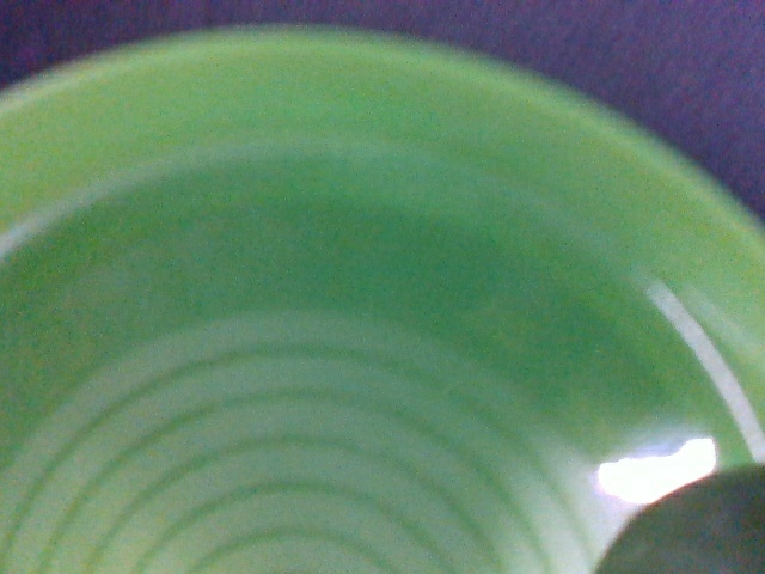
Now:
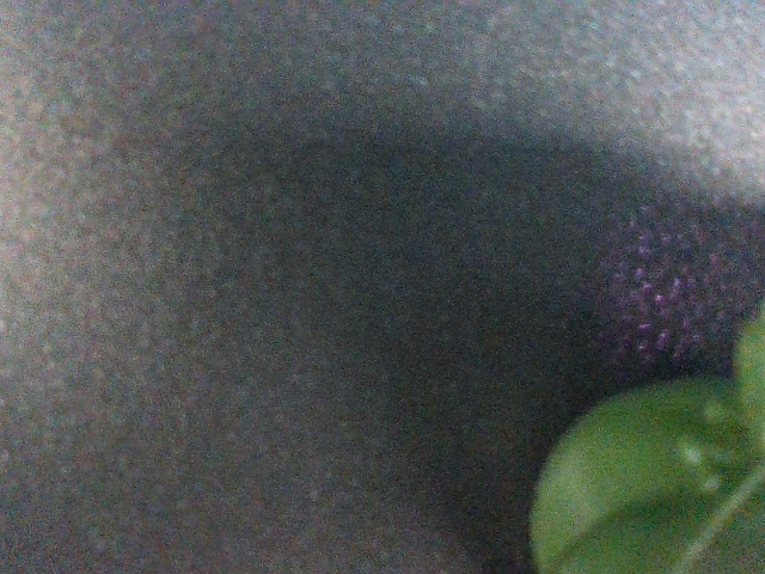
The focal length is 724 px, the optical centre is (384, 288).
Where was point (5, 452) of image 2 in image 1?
out of view
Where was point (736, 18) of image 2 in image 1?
out of view
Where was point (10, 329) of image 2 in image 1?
out of view
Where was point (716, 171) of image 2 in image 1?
out of view
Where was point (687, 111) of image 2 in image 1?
out of view
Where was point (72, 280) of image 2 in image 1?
out of view
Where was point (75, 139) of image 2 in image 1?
out of view
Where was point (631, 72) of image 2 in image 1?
out of view
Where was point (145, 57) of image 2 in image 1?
out of view
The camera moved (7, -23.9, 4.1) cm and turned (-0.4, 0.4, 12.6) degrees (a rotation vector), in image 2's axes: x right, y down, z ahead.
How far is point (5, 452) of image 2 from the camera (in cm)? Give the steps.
Match in image 1: out of view, so can't triangulate
Estimated depth ≈ 7.5 cm
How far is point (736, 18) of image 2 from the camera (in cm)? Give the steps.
Match in image 1: out of view, so can't triangulate
Estimated depth ≈ 7.4 cm
